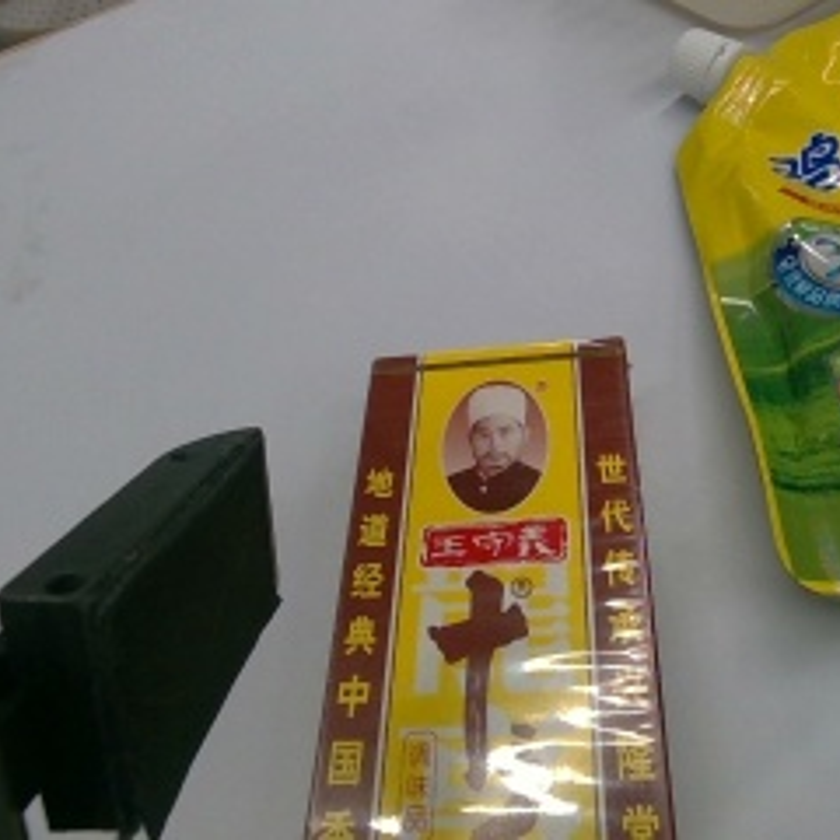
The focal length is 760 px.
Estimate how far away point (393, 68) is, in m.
0.30
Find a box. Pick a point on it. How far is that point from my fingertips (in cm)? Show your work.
Where the fingertips would meet: at (573, 470), depth ≈ 11.4 cm
Box: at (488, 743), depth ≈ 12.4 cm
Ahead = object depth - fingertip depth = 12.4 - 11.4 = 1.0 cm
Right of the fingertips ≈ -1.3 cm
Down from the fingertips ≈ 4.6 cm
Total distance = √(ahead² + right² + down²) = √(1.0² + (-1.3)² + 4.6²) = 4.9 cm
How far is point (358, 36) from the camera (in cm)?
31.6
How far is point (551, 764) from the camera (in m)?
0.12
